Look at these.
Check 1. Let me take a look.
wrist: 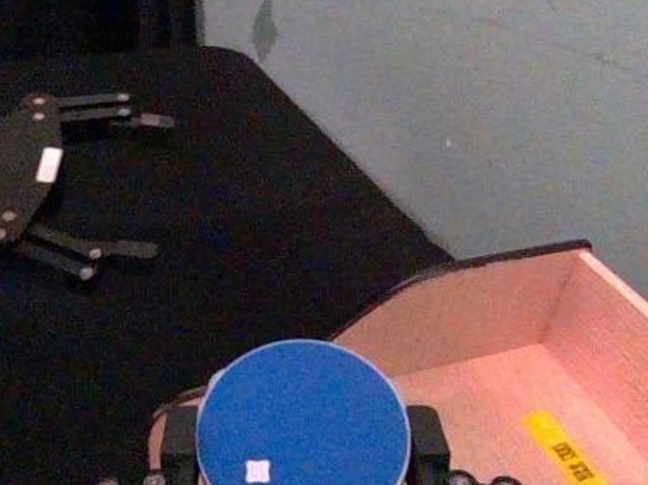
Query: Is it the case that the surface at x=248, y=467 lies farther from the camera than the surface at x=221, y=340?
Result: no
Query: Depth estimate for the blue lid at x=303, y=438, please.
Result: about 5.8 in
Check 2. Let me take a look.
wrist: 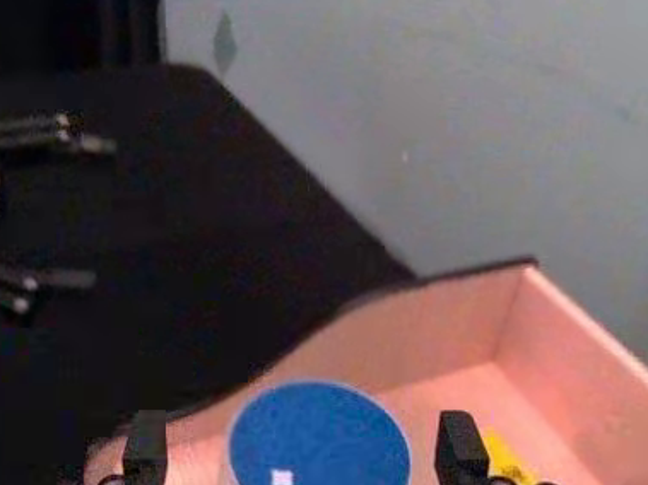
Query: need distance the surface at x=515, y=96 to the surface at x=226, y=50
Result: about 17.0 in
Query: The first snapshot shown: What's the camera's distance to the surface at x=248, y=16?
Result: about 30.5 in
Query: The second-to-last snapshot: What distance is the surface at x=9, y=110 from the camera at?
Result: about 24.7 in
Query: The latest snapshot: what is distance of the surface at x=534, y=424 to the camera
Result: about 11.3 in
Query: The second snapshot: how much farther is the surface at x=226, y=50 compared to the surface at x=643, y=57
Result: about 16.7 in
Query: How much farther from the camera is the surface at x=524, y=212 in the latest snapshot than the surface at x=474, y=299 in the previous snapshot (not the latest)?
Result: 4.4 in
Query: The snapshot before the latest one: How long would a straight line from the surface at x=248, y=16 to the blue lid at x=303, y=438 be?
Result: about 27.6 in
